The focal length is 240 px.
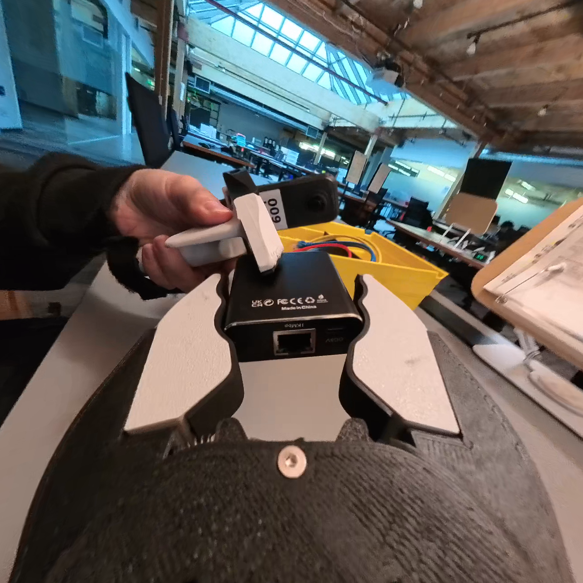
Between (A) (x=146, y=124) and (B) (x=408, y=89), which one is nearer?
(A) (x=146, y=124)

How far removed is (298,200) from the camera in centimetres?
23.2

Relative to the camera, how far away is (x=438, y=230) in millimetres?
4167

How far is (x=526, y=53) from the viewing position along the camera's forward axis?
12.109ft

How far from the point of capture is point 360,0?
391.8cm

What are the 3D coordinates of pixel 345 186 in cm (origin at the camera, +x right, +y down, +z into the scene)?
(72.0, -139.8, 324.9)

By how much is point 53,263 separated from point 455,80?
7140mm

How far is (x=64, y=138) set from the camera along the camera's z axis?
13.090 feet

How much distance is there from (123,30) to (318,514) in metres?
7.898

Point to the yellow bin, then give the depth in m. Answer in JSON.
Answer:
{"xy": [394, 274], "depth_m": 0.379}

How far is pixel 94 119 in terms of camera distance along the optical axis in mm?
4728

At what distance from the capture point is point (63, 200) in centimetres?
19.9

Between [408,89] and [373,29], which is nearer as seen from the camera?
[373,29]

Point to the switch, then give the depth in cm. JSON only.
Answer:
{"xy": [293, 293], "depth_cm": 10.7}

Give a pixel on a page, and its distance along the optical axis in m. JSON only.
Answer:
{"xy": [536, 268], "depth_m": 0.377}

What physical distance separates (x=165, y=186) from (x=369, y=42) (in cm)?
617.6

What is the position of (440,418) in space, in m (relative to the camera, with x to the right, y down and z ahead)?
(0.038, 0.032, 0.062)

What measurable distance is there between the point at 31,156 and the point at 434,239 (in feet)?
14.635

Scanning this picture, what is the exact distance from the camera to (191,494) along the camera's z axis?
0.149 ft

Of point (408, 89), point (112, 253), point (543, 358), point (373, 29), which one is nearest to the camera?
point (112, 253)

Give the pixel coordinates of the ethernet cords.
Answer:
(335, 245)
